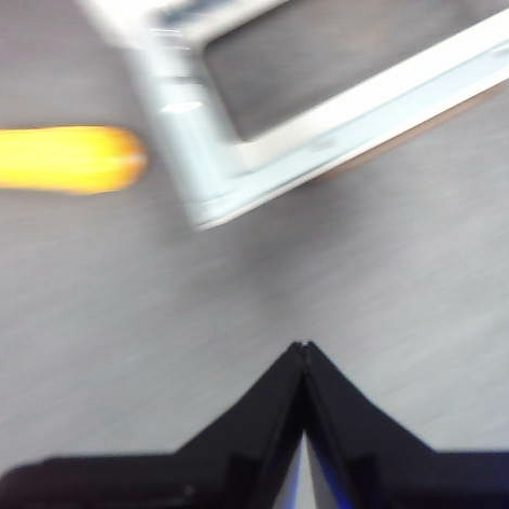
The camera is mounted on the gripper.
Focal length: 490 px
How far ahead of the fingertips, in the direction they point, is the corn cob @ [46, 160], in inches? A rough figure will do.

About 9 in

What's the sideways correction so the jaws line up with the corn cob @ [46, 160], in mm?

172 mm left

